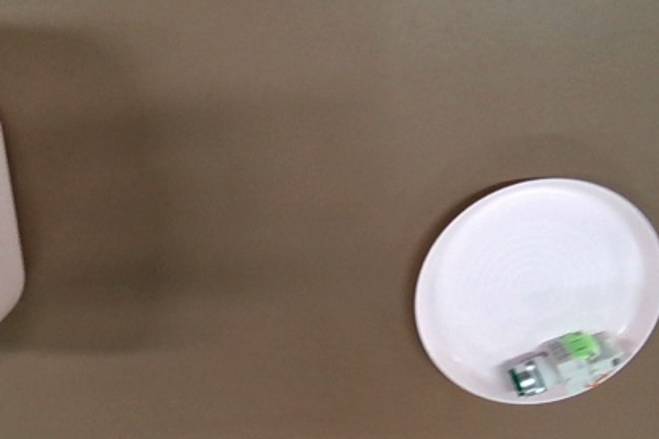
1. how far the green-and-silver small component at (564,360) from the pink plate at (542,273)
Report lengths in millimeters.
68
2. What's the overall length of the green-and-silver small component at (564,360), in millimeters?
86
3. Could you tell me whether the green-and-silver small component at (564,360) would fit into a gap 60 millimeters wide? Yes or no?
yes
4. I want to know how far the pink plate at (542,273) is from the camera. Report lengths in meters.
0.468
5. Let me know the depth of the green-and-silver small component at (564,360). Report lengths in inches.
18.2
